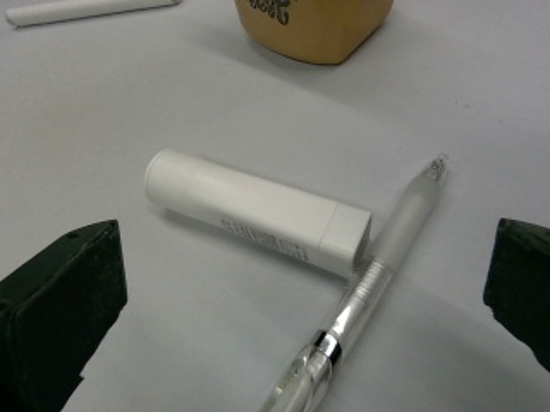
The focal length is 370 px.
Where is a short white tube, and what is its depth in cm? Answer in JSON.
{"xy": [253, 212], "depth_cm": 13.1}
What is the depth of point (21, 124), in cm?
22.3
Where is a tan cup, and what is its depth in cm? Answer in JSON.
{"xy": [315, 26], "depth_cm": 17.2}
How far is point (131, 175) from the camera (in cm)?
18.0
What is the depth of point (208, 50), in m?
0.223
